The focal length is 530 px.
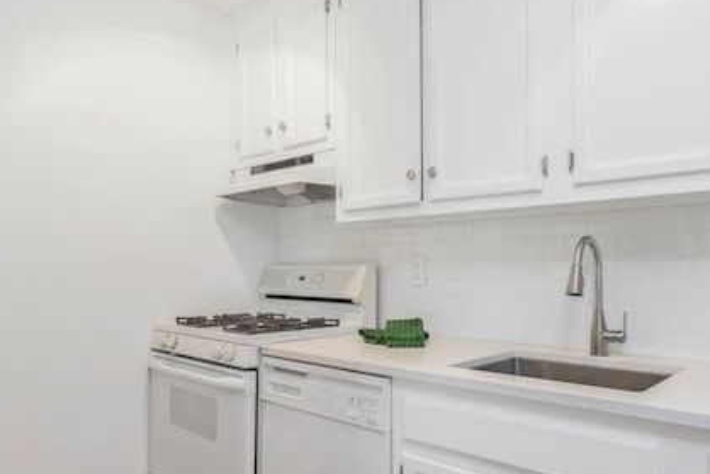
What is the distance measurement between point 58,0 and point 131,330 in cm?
135

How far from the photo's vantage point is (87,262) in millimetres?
2323

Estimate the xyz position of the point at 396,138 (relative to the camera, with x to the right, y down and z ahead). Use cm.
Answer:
(16, -35, 192)

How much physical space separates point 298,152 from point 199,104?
2.23 ft

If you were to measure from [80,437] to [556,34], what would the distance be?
7.61 feet

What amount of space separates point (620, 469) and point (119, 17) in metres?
2.56

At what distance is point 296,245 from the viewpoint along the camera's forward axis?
2.85 meters

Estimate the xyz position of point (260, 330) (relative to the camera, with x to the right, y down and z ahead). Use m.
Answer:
(-0.36, 0.37, 2.07)

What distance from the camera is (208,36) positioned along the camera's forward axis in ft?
9.07

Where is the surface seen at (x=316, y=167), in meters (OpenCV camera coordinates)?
(-0.14, -0.27, 2.19)

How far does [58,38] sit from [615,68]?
2.10 metres

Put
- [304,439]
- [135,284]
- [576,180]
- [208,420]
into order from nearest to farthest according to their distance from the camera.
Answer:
[576,180] → [304,439] → [208,420] → [135,284]

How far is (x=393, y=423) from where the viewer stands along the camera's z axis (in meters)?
1.48

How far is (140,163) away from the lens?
2509 mm

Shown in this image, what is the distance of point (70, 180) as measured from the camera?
2.31 meters

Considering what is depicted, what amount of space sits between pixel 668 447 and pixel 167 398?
6.48 ft

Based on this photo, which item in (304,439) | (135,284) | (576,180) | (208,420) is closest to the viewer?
(576,180)

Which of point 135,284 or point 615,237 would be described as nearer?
point 615,237

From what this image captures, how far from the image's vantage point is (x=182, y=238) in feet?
8.55

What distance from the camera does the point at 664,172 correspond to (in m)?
1.27

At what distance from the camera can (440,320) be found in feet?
7.00

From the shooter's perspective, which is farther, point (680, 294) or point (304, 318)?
point (304, 318)

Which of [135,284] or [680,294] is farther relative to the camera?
[135,284]
